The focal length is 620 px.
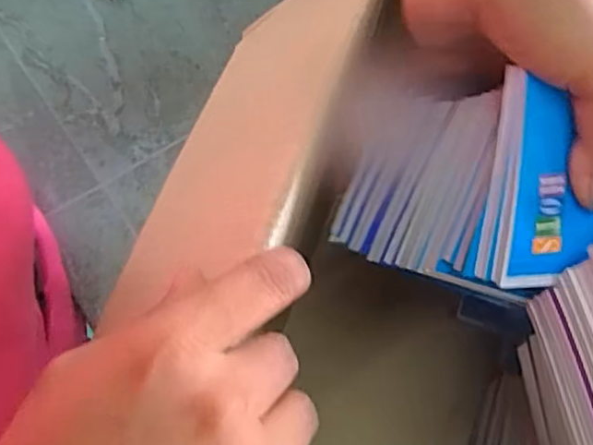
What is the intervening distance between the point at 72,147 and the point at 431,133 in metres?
0.367

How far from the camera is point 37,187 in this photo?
1.709 ft

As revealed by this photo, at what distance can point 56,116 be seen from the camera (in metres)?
0.554

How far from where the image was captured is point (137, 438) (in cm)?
14.8

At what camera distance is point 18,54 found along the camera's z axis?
0.577 metres

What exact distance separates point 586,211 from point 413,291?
25.9cm

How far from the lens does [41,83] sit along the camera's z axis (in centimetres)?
56.7

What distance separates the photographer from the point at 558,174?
229mm

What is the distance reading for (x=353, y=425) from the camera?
0.446 metres

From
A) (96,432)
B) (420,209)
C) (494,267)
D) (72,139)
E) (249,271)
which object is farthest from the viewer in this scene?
(72,139)

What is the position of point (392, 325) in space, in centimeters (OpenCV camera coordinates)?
(7.3, 7.8, 47.5)

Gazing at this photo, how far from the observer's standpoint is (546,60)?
210mm

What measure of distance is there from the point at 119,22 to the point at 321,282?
1.050 ft

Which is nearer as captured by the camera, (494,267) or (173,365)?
(173,365)

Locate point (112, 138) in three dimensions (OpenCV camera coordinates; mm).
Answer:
(-162, -75, 550)

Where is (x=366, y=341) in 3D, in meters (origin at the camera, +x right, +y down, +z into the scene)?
(0.053, 0.090, 0.473)

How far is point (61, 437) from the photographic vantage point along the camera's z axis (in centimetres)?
15.0

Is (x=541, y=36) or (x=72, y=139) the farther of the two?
(x=72, y=139)

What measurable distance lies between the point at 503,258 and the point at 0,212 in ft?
0.622

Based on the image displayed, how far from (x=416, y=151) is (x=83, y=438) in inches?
7.57

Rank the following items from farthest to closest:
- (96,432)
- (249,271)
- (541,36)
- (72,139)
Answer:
(72,139)
(541,36)
(249,271)
(96,432)

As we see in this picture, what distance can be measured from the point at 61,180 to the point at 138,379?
413 millimetres
